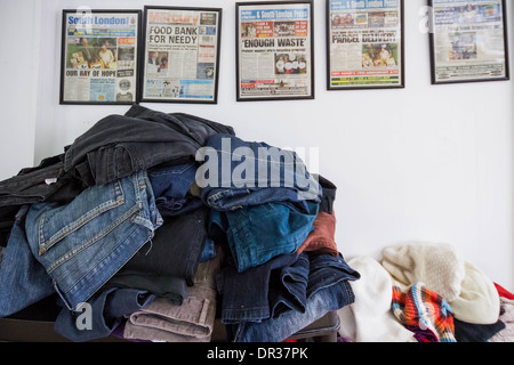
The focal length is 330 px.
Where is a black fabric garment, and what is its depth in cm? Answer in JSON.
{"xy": [137, 144], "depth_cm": 94.6}
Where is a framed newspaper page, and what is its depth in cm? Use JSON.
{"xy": [181, 55], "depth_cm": 147.0}
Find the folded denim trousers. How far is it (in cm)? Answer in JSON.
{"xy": [93, 235], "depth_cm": 89.6}
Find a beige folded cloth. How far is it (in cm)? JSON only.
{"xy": [446, 278], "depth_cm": 127.1}
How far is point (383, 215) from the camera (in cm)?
147.6
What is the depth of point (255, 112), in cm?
147.0
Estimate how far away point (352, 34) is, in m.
1.46
